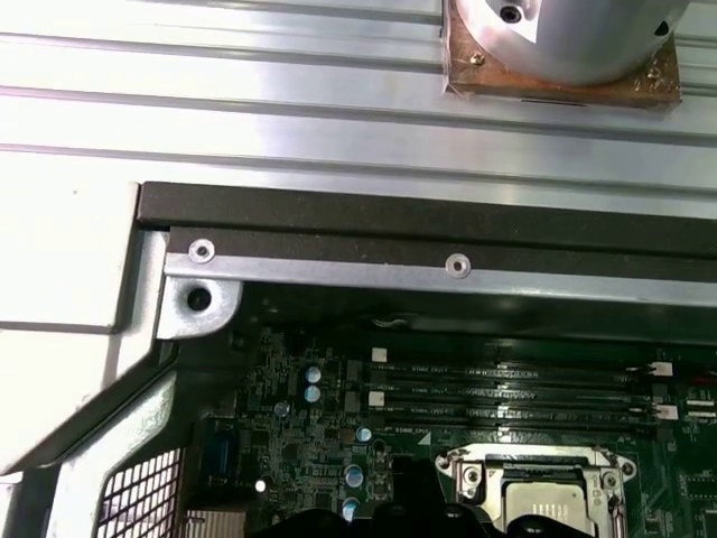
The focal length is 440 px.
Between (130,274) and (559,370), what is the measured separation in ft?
0.708

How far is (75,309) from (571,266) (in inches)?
3.76

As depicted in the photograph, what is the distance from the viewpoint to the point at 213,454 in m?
0.205

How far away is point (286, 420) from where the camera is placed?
0.720 ft

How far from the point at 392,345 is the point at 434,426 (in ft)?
0.148

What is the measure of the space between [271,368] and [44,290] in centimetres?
15.1

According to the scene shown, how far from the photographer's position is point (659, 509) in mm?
219

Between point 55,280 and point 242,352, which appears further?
point 242,352

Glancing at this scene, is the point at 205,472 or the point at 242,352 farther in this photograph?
the point at 205,472

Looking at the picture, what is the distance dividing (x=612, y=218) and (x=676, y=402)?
200 millimetres

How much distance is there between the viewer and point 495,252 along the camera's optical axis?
88 millimetres

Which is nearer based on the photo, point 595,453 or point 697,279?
point 697,279

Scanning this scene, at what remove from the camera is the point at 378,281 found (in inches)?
3.37

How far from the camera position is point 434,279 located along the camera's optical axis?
86mm

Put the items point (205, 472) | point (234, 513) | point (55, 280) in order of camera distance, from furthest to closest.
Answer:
point (205, 472)
point (234, 513)
point (55, 280)

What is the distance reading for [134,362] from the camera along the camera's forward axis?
0.083 meters

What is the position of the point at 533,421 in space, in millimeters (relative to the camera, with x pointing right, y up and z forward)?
(89, -75, 225)

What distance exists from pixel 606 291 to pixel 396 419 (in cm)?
15.4

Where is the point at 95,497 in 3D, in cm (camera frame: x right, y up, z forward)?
(-5.3, -4.5, 8.8)

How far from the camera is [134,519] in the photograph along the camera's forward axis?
0.462ft

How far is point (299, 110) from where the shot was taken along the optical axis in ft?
0.760

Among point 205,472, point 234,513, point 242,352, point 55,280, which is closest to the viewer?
point 55,280

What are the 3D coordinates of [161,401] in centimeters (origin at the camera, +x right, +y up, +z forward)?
(-4.2, -2.7, 9.3)
